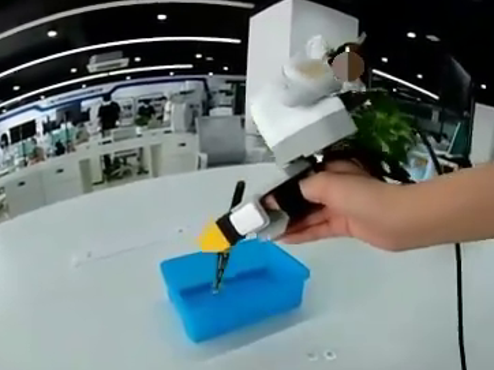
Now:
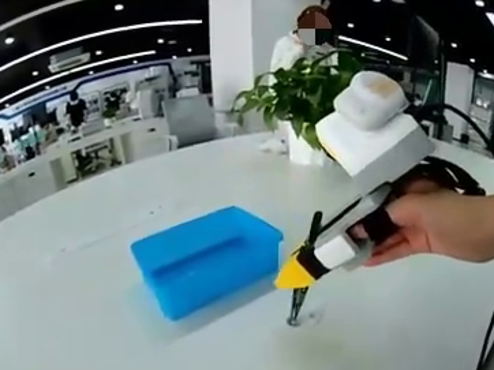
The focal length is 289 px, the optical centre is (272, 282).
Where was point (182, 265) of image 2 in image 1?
[207, 289]
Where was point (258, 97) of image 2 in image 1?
hidden
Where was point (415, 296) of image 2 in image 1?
[428, 343]
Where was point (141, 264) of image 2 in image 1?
[168, 282]
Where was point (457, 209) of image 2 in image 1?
moved
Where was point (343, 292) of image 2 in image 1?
[356, 331]
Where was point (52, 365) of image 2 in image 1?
[68, 367]
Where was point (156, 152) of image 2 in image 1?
[185, 168]
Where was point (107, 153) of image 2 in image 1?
[135, 161]
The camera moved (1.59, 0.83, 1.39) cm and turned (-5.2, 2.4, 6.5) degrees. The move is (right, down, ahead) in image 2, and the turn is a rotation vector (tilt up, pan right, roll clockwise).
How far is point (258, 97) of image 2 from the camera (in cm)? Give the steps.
In image 1: hidden, so can't triangulate
Depth: about 64.5 cm
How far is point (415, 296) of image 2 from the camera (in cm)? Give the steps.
In image 1: (428, 343)
Lens distortion: too large to triangulate
Depth: about 33.2 cm
